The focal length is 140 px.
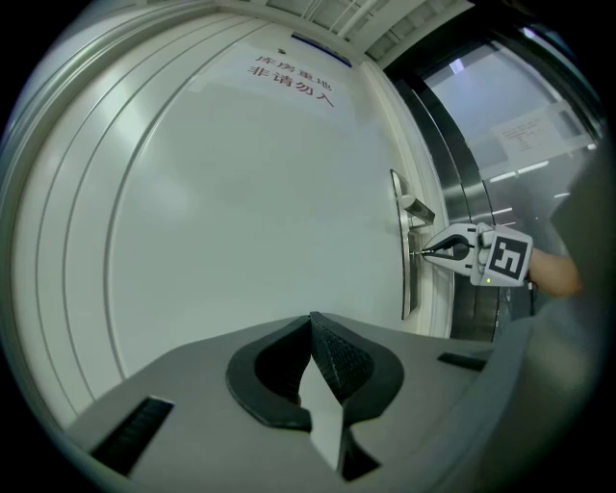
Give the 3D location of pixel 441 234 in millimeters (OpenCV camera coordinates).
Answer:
(254, -20, 225)

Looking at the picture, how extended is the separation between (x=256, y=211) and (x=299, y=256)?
2.65 inches

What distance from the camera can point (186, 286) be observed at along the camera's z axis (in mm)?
103

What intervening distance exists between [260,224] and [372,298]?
192 mm

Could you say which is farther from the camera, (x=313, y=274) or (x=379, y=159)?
(x=379, y=159)

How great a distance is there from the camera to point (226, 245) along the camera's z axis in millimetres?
125

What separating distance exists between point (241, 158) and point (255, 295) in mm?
149

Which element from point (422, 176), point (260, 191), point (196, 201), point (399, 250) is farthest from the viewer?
point (422, 176)

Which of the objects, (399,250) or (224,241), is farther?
(399,250)

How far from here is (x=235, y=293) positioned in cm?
12.4

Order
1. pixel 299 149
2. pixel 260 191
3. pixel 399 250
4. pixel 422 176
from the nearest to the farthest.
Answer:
pixel 260 191 < pixel 299 149 < pixel 399 250 < pixel 422 176

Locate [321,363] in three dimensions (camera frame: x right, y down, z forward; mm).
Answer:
(8, 85, 87)

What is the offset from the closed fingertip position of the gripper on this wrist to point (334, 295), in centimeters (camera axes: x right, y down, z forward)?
(2.2, 1.0, 6.6)

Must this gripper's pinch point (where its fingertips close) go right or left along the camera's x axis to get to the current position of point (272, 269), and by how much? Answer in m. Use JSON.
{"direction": "left", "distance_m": 0.046}

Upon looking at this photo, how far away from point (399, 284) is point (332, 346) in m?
0.236

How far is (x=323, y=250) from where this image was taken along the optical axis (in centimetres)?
17.7

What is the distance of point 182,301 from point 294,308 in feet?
0.361

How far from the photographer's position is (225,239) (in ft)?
0.412

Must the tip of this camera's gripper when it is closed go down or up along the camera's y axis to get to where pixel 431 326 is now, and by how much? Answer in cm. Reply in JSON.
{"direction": "down", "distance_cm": 14.4}

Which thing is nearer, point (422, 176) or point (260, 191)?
point (260, 191)

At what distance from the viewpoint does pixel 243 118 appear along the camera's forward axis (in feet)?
0.472

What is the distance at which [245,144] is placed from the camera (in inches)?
5.64

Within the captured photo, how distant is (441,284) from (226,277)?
0.438 metres

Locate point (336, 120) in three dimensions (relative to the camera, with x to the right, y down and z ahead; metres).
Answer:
(0.051, -0.242, 0.229)

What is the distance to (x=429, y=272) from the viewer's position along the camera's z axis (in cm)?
28.1

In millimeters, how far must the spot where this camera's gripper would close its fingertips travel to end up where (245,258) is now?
84

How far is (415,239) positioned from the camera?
0.283m
